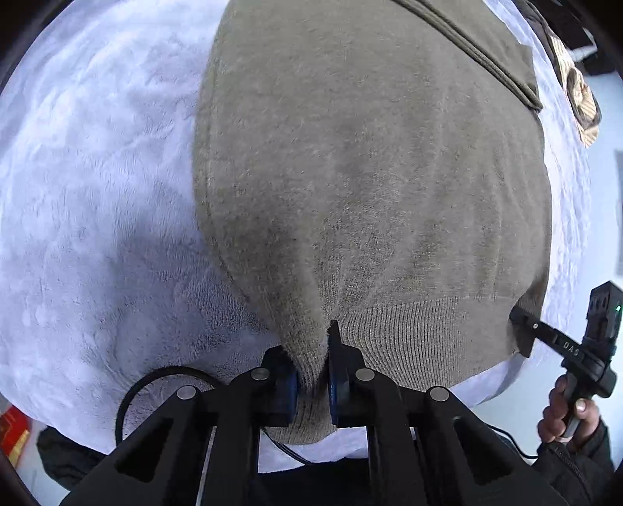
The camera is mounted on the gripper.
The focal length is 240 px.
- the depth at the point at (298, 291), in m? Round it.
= 0.10
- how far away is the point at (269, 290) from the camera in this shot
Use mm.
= 104
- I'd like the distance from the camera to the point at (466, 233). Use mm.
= 151
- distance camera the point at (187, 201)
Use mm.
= 106
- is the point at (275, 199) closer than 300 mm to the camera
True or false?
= True.
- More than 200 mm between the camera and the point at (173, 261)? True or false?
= False.
